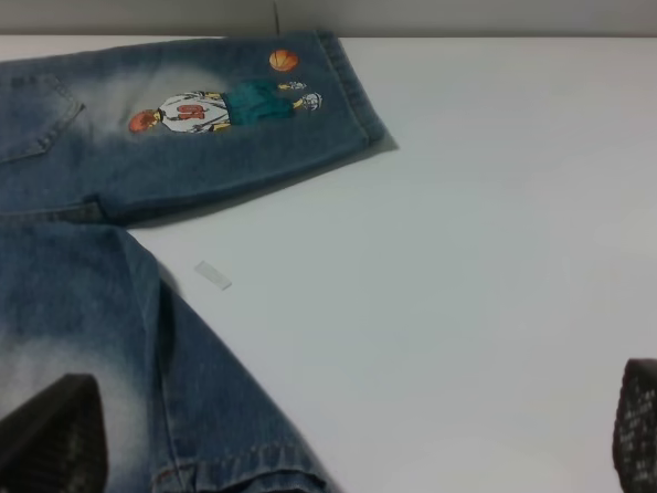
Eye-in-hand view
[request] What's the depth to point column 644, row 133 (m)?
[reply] Around 0.567 m
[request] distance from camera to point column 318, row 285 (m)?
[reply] Around 0.466 m
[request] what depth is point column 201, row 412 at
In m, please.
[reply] Around 0.387 m
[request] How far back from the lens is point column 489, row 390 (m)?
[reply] Around 0.410 m
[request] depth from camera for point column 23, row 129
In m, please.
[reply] Around 0.570 m
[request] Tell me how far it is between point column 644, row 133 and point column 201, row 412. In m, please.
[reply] Around 0.428 m
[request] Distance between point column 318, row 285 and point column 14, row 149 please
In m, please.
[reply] Around 0.281 m
